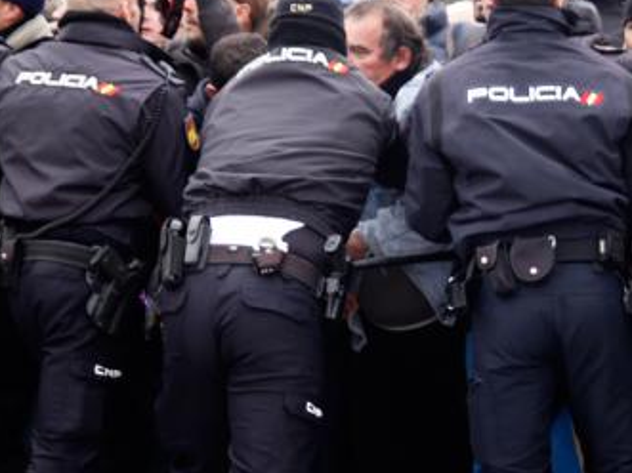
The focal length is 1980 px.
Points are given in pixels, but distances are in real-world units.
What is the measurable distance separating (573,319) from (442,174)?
24.0 inches

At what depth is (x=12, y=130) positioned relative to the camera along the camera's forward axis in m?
6.34

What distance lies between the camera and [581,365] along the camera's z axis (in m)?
5.83

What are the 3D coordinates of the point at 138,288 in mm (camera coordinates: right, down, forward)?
(-564, 167, 6389)

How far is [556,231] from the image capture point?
5.85 meters

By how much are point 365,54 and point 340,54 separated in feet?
1.82

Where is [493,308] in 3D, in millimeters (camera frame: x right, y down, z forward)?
(529, 214, 5896)

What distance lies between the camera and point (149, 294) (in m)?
6.31

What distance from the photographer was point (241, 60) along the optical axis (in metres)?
6.87

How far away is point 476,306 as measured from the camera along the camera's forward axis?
5.97 m

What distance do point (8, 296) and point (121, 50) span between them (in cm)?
88

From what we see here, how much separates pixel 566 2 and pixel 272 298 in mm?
1585

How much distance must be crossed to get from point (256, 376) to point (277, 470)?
11.1 inches

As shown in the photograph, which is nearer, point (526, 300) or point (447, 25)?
point (526, 300)

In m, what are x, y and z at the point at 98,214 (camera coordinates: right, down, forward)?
(-0.68, -0.07, 6.29)

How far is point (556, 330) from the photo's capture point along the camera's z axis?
5.83m

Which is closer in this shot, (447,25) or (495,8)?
(495,8)

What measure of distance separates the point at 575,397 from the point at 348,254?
908 mm

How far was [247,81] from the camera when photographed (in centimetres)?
630

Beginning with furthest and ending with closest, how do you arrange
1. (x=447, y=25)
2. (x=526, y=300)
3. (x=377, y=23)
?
(x=447, y=25), (x=377, y=23), (x=526, y=300)

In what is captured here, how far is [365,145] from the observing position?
20.3 ft

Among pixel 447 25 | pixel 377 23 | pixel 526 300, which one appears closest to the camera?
pixel 526 300
